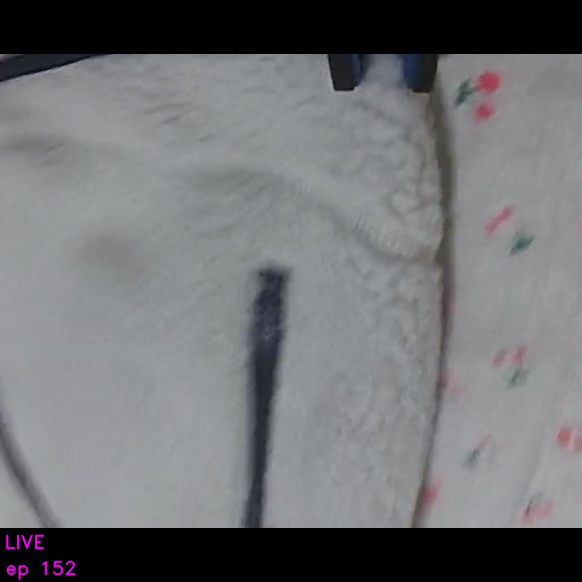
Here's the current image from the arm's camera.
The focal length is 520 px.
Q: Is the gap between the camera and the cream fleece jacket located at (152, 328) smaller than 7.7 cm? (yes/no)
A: No.
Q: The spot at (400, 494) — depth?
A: The depth is 17.7 cm.
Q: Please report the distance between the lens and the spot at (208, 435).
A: The depth is 20.6 cm.
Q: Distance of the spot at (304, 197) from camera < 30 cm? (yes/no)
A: Yes.
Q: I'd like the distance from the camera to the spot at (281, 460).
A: Close to 19.5 cm.
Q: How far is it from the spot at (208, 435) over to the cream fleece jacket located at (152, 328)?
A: That's roughly 4.9 cm.
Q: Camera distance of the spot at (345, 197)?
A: Approximately 13.8 cm.
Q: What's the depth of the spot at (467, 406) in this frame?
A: The spot at (467, 406) sits about 15.9 cm away.
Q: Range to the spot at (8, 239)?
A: 21.4 cm, roughly.
